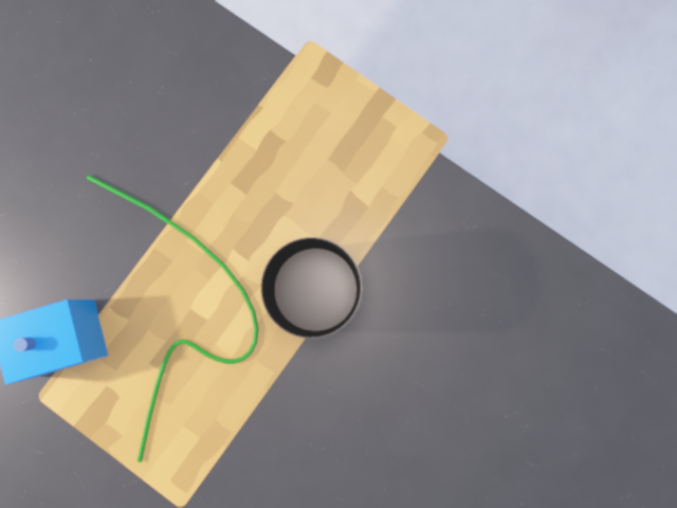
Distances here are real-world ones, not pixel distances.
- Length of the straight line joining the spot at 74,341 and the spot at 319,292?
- 26 centimetres
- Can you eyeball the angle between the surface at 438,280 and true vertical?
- 90°
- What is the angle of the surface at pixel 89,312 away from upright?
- 0°
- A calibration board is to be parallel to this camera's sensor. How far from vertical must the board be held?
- 85°
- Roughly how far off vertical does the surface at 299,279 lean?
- 90°
